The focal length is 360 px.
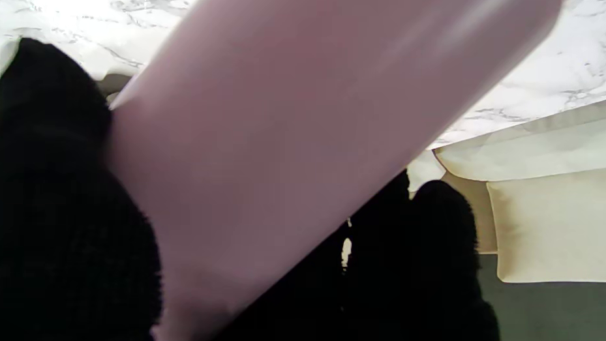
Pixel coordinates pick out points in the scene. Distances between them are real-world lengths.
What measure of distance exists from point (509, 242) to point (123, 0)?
53.4 cm

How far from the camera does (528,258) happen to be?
48.9cm

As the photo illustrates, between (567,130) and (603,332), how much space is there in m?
0.253

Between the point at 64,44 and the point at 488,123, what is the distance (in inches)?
15.55

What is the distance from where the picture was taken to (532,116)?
0.374 m

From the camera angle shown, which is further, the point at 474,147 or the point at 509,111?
the point at 474,147

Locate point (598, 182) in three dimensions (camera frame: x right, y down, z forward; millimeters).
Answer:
(370, 17, 460)

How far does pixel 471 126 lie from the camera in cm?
39.8

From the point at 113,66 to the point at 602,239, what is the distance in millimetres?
570

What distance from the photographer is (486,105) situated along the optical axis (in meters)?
0.354

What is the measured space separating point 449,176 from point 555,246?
0.565 ft

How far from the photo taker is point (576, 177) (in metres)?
0.477

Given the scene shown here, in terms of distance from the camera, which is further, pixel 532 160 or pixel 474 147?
pixel 474 147

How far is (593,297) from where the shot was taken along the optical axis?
0.441m

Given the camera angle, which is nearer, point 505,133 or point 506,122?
point 506,122

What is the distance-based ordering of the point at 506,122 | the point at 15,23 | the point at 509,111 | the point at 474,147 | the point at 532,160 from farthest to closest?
the point at 474,147 → the point at 532,160 → the point at 506,122 → the point at 509,111 → the point at 15,23

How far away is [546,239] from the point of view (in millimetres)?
482

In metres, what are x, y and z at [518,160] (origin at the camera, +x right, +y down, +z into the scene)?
(0.301, -0.012, 0.515)

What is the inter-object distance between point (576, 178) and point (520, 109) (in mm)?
196

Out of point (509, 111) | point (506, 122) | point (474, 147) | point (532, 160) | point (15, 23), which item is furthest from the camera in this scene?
point (474, 147)

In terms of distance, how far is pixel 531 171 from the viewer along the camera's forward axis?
1.661ft

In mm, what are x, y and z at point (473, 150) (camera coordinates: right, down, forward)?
(257, -28, 554)

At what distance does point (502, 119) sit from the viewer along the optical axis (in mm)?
380
